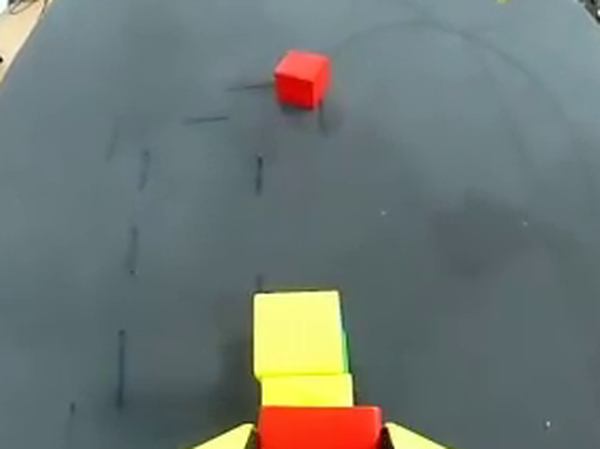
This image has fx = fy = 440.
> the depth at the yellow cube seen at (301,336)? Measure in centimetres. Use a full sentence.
The yellow cube seen at (301,336) lies at roughly 15.1 centimeters from the camera.
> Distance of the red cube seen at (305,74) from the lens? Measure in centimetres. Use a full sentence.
Looking through the camera, the red cube seen at (305,74) is about 29.4 centimeters away.
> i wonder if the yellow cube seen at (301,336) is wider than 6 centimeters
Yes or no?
No.
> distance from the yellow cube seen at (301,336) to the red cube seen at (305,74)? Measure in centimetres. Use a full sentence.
The Euclidean distance from the yellow cube seen at (301,336) to the red cube seen at (305,74) measures 21.4 centimeters.
